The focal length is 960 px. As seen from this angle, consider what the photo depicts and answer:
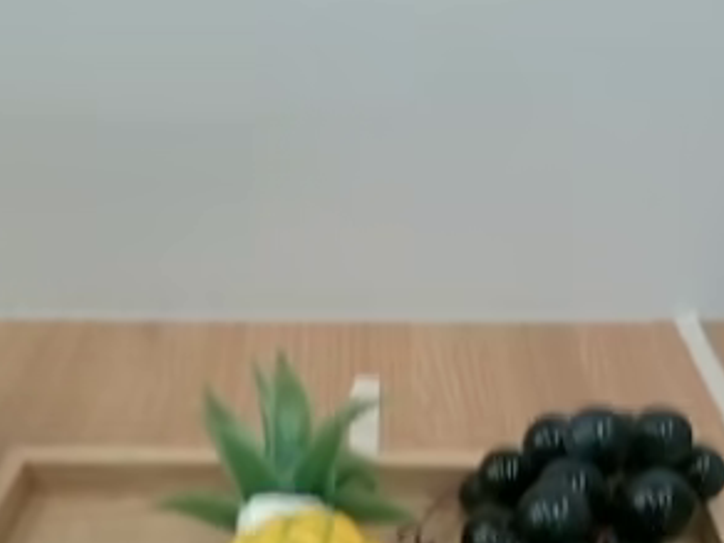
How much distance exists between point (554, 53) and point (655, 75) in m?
0.05

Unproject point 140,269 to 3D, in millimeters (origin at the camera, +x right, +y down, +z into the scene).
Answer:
(-110, 0, 490)

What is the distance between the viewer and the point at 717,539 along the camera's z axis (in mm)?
305

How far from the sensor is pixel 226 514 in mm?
284

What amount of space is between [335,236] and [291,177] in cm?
3.6

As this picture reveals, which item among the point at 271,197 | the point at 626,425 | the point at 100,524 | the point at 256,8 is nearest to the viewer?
the point at 626,425

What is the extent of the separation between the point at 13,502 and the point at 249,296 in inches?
7.12

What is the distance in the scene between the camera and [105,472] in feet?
1.15

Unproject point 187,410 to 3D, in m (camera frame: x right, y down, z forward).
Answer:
(-0.076, 0.061, 0.423)

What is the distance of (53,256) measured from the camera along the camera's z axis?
0.49 m

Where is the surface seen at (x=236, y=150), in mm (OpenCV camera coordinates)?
(-58, -56, 462)

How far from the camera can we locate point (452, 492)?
0.34 m

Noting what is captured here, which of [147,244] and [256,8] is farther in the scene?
[147,244]

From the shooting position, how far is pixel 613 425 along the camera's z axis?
0.946 feet

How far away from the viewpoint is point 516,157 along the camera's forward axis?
0.46 meters

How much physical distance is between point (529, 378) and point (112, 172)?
218 mm

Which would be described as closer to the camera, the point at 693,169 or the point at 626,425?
the point at 626,425

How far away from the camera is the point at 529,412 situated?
1.359ft

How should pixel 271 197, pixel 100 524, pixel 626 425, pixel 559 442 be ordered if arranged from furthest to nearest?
pixel 271 197 > pixel 100 524 > pixel 559 442 > pixel 626 425

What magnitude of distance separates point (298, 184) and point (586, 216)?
140 mm

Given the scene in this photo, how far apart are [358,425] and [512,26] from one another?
187 mm

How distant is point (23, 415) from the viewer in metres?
0.42

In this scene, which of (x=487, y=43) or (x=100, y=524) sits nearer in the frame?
(x=100, y=524)
